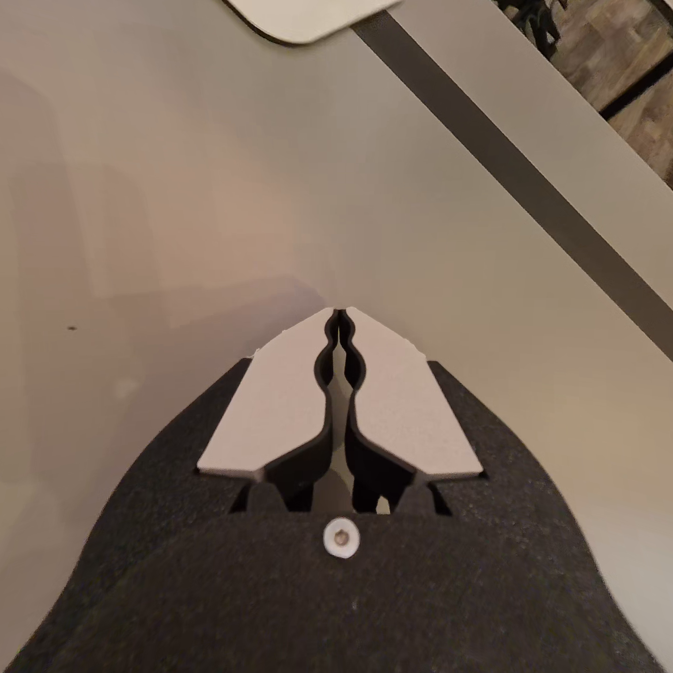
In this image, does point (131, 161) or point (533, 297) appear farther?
point (533, 297)

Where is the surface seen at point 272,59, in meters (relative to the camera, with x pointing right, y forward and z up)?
(-0.041, 0.189, 0.178)

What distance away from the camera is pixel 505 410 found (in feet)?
0.570

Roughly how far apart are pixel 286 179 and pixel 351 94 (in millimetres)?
91

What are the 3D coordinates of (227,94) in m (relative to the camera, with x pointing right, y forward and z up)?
(-0.064, 0.173, 0.142)

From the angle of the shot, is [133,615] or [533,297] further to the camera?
[533,297]

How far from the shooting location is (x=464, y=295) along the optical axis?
0.187 m

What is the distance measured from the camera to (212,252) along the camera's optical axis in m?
0.147

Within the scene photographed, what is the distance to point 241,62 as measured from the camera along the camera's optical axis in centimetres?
18.1

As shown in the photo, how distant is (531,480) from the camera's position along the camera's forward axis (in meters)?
0.062

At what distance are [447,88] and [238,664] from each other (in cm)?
32.6

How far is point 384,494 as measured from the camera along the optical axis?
2.86 inches

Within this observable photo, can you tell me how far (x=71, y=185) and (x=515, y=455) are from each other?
201mm

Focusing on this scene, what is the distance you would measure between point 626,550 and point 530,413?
0.096 m

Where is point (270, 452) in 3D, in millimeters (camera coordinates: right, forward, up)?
(-15, 67, -26)

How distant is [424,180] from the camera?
20.1cm

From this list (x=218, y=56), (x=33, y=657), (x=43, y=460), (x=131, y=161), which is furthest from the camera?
(x=218, y=56)

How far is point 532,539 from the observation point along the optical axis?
0.053 metres

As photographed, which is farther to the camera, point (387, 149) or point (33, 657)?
point (387, 149)

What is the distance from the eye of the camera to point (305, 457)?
0.224ft

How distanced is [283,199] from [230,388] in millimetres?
124

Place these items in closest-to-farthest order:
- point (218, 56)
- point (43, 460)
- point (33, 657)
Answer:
point (33, 657) < point (43, 460) < point (218, 56)
